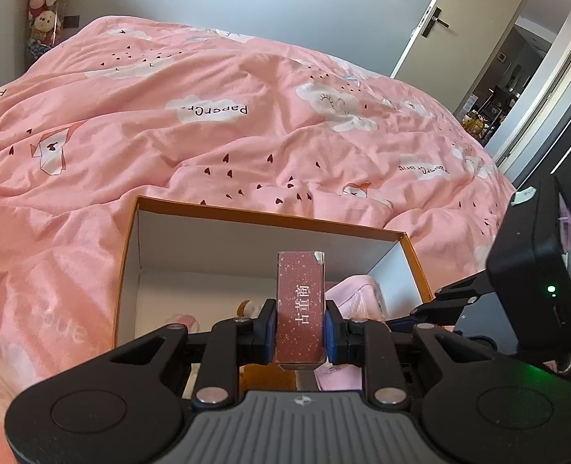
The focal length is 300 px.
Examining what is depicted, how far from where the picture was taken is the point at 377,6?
1599mm

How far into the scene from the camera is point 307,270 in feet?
0.45

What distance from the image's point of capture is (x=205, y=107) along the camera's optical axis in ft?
1.83

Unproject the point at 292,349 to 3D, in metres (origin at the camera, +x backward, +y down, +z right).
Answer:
(-0.123, 0.049, 0.002)

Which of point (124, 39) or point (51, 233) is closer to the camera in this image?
point (51, 233)

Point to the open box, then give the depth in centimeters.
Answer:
(259,216), 28.7 centimeters

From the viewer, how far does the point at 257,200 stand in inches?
17.87

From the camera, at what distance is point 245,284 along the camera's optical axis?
0.36 metres

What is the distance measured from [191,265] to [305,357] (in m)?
0.24

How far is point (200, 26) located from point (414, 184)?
1722 millimetres

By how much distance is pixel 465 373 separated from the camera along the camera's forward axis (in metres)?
0.06

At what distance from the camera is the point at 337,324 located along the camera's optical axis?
0.11 metres

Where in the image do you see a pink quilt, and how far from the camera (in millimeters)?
(178, 134), 477 millimeters

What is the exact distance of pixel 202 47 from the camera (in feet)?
2.56

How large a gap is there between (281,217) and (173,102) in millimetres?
410

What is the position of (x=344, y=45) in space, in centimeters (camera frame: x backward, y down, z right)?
(-183.0, -131.2, 39.4)

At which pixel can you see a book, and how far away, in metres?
(300,309), 0.130 metres

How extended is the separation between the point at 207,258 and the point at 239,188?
16.1cm

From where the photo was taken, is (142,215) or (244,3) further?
(244,3)

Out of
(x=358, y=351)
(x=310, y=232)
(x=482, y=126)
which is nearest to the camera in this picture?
(x=358, y=351)
